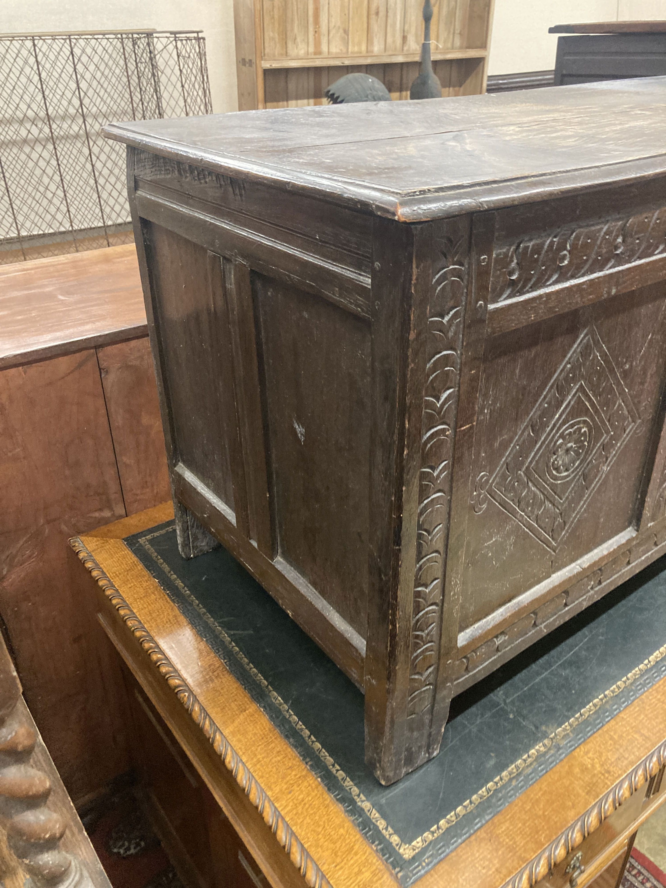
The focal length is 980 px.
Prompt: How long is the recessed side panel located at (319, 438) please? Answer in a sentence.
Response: Tip to tip, the recessed side panel located at (319, 438) measures about 432 millimeters.

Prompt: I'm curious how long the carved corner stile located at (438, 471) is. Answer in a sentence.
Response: The longest visible dimension of the carved corner stile located at (438, 471) is 587 millimeters.

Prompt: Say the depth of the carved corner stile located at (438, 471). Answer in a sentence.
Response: The carved corner stile located at (438, 471) lies at roughly 1069 millimeters from the camera.

